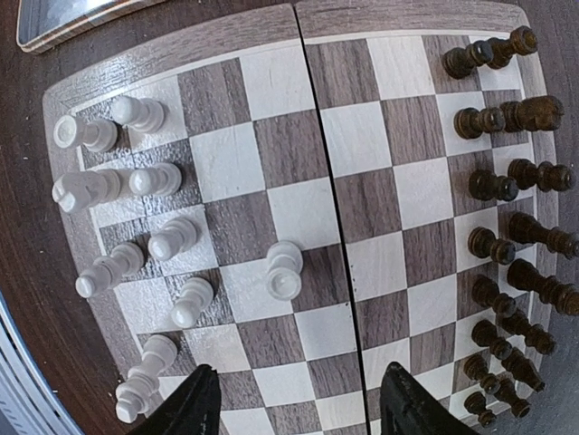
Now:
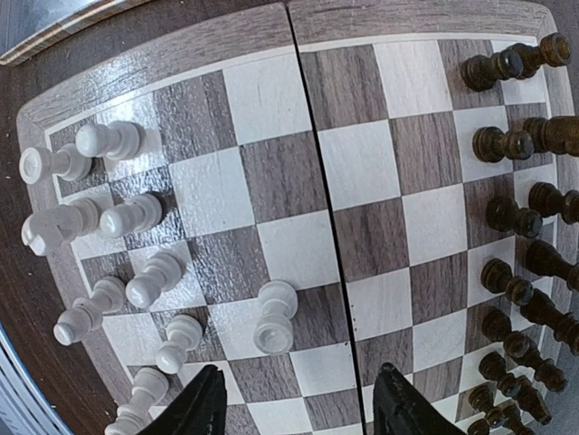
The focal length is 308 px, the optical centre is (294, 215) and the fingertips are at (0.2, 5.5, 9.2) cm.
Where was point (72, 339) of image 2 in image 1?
[93, 291]
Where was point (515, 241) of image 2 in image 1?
[497, 212]
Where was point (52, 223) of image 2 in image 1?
[81, 184]
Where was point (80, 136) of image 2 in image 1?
[117, 105]
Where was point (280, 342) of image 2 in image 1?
[290, 287]
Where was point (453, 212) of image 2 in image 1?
[439, 182]
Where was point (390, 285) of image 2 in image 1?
[385, 247]
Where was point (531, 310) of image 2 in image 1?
[517, 277]
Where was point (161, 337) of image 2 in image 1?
[173, 301]
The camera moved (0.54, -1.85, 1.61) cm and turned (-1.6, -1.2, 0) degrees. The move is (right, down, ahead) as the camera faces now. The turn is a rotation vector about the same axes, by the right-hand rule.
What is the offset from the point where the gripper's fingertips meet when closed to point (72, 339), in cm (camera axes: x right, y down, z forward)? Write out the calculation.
Same point in image 1: (93, 291)
Lens distortion: too large to triangulate
Estimated depth ≈ 8.6 cm
Right of the camera ≈ -8.1 cm
Down from the camera ≈ 4.5 cm
Offset = (right, down, depth) - fingertips = (-8.1, 4.5, 8.6) - (0.2, 5.5, 9.2) = (-8.3, -1.0, -0.6) cm
Between the fingers? no
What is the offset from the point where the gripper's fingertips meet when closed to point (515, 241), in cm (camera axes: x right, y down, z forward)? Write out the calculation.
Same point in image 1: (497, 212)
Lens distortion: too large to triangulate
Estimated depth ≈ 12.2 cm
Right of the camera ≈ 10.7 cm
Down from the camera ≈ 1.3 cm
Offset = (right, down, depth) - fingertips = (10.7, 1.3, 12.2) - (0.2, 5.5, 9.2) = (10.5, -4.2, 3.0) cm
Between the fingers? no
